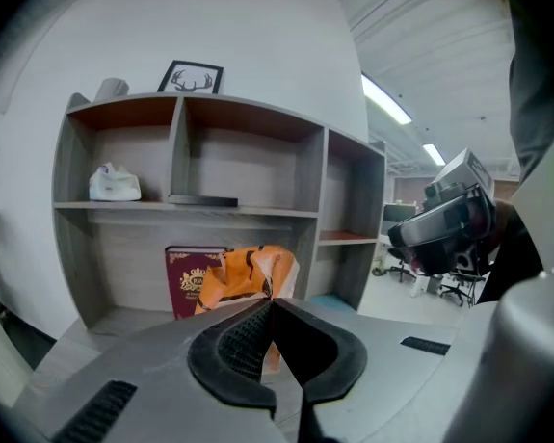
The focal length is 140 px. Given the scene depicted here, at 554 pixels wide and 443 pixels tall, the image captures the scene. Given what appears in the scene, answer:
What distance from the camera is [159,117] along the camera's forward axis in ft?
0.78

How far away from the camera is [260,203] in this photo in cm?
40.7

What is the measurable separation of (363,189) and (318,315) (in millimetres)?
518

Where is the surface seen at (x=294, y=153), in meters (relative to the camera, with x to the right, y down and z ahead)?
(0.054, -0.207, 0.423)

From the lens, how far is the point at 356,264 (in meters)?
0.48

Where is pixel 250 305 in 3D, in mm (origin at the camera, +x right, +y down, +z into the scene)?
(-19, 60, 93)

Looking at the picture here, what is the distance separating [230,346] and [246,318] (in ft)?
0.06

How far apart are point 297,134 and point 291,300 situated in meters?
0.39

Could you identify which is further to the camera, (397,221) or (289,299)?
(397,221)

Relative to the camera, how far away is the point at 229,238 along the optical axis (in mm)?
389

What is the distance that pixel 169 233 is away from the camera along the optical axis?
325 mm

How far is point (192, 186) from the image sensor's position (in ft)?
1.10

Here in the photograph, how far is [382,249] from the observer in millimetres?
2461

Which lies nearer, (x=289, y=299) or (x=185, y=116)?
(x=289, y=299)

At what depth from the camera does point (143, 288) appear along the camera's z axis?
0.30 m

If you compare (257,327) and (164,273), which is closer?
(257,327)

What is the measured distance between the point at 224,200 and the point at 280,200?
225 millimetres
